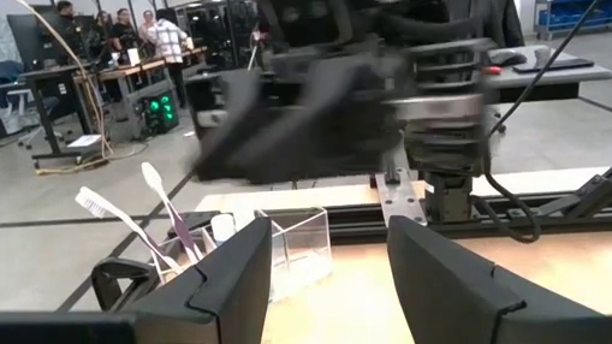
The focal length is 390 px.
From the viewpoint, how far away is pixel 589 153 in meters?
2.668

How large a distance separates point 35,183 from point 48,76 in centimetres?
109.2

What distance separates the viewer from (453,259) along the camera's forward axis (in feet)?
0.257

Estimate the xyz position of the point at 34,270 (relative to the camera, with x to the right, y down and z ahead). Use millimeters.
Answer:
(-1513, 546, 2108)

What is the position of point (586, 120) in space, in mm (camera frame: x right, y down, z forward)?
(2315, -424, 3267)

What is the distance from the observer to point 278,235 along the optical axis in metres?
0.404

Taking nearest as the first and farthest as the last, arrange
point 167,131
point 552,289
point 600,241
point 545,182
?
point 552,289, point 600,241, point 545,182, point 167,131

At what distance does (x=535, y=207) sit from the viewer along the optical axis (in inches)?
19.77

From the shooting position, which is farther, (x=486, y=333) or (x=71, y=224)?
(x=71, y=224)

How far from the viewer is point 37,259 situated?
7.268 feet

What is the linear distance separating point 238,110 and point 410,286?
0.129 metres

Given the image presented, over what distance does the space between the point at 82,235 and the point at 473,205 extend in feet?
8.362

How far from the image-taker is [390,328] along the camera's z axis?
36.3 centimetres

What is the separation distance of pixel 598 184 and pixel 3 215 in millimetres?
3592

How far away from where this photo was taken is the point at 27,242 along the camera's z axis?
7.956ft

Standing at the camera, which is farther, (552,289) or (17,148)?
(17,148)

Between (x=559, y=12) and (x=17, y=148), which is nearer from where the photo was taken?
(x=17, y=148)

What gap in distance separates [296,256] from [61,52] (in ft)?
14.877

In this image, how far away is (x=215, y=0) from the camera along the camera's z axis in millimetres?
5139

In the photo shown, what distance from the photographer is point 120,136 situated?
4402mm

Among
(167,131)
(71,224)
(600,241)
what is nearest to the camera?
(600,241)

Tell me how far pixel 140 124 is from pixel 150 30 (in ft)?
4.445

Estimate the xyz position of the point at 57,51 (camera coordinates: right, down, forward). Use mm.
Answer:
(-2592, -1257, 3894)
